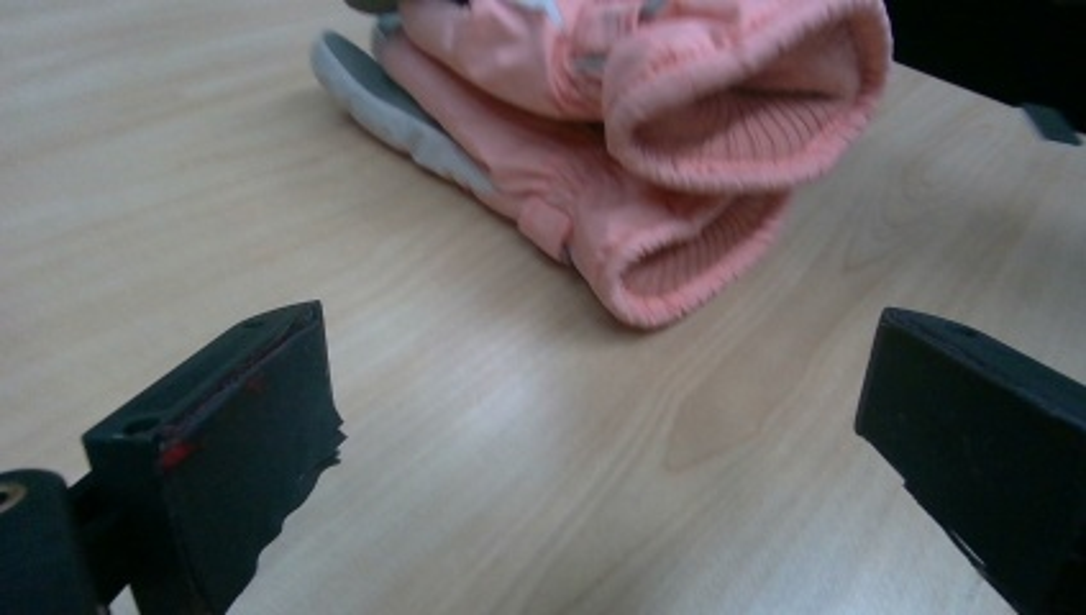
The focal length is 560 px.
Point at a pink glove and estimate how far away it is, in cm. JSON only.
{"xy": [656, 244], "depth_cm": 18.1}
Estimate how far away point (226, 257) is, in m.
0.197
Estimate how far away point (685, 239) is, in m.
0.200
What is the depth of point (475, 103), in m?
0.219
